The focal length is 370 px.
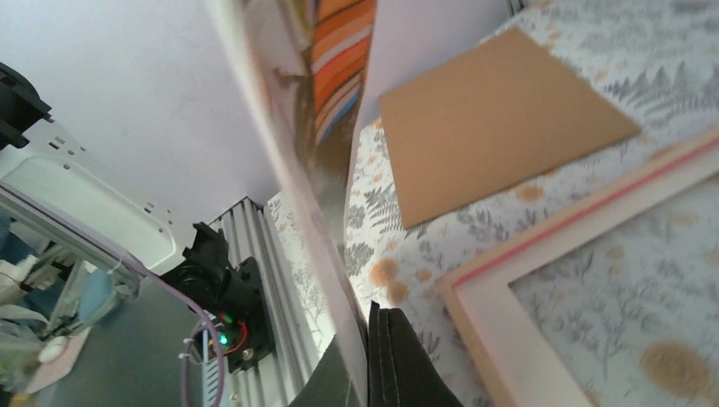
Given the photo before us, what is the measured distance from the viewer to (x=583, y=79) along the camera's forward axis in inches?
20.58

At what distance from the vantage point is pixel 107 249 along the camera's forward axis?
2.356 ft

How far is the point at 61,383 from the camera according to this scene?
66.0 centimetres

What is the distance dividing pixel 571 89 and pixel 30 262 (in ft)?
4.597

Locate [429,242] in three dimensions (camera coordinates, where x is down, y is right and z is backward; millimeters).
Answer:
(45, 88, -467)

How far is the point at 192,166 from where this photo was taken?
729mm

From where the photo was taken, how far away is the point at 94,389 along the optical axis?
1.967 feet

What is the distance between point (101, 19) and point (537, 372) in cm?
75.2

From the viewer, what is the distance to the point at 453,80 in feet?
2.274

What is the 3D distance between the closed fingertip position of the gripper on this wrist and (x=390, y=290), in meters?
0.361

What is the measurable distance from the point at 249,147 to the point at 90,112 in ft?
0.894

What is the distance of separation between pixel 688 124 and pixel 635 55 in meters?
0.164

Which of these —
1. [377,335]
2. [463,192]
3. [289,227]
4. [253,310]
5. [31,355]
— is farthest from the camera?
[31,355]

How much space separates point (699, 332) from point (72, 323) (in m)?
0.992

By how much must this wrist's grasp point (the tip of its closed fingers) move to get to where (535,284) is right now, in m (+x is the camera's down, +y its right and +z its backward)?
(0.044, 0.173, -0.268)

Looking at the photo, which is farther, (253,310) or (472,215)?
(253,310)

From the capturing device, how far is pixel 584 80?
0.520 metres

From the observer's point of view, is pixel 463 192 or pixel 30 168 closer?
pixel 30 168

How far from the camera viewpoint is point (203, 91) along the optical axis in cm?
66.7

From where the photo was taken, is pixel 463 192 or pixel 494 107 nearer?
pixel 463 192

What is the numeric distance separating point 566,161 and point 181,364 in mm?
603

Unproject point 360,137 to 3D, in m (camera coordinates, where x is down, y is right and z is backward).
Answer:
(-0.138, -0.001, -0.731)

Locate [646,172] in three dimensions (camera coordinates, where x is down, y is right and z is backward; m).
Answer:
(-0.034, 0.287, -0.362)

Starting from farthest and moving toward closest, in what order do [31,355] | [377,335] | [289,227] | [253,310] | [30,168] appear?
[31,355], [289,227], [253,310], [30,168], [377,335]

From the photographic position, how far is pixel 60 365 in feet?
2.250

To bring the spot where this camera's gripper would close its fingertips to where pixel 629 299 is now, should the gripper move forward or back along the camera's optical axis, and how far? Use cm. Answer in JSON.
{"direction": "forward", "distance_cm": 21.8}

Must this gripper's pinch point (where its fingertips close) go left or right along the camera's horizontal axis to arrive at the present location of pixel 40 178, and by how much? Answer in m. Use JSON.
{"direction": "left", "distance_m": 0.305}
